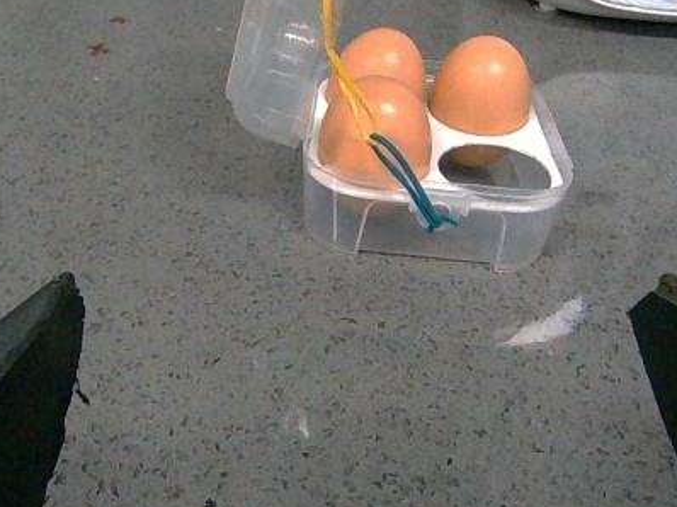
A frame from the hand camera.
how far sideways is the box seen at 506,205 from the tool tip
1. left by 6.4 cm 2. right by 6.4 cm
2.

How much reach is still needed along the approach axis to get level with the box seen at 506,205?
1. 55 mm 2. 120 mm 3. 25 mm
2.

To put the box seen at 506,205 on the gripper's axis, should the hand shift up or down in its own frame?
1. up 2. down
2.

